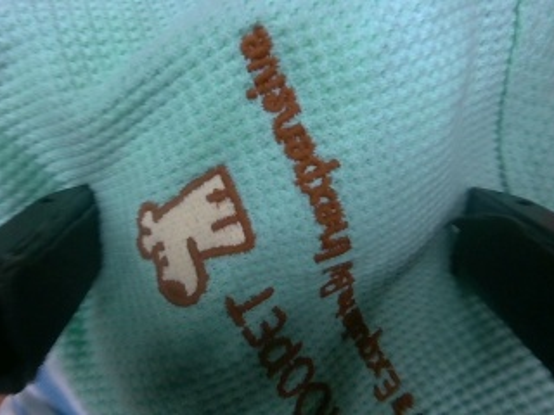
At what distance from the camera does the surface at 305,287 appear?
83 mm
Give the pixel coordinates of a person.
not in frame
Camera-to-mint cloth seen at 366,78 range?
76 mm
